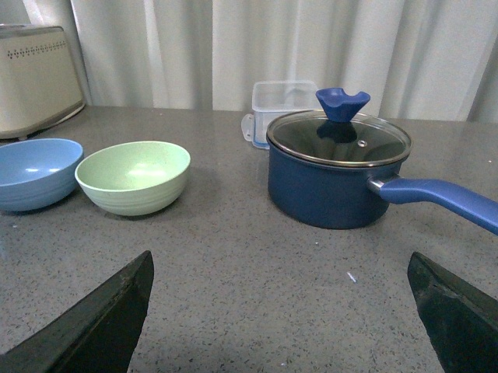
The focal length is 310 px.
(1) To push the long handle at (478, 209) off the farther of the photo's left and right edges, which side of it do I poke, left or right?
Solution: right
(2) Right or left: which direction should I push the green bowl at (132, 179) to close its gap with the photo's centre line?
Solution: right
